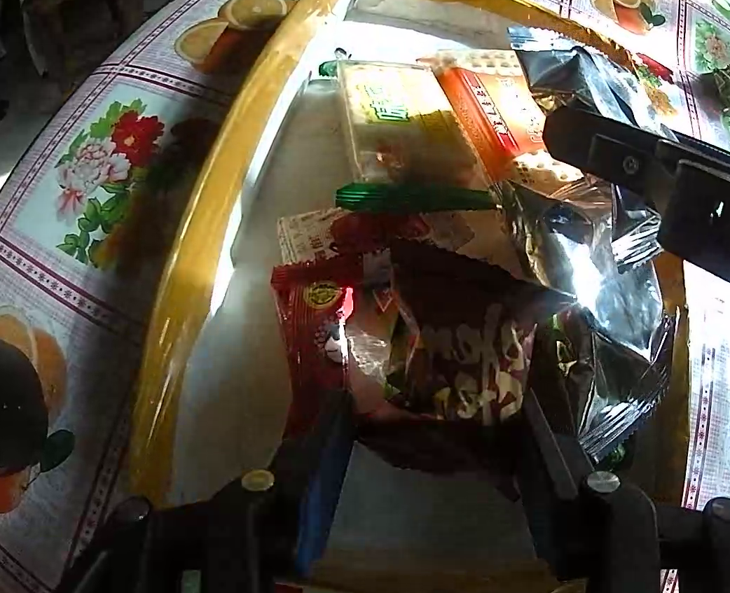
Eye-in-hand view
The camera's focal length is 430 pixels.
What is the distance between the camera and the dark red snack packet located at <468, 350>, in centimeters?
10.1
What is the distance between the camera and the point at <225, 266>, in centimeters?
15.8
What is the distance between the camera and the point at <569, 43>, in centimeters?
11.7
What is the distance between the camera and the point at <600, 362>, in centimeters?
11.9
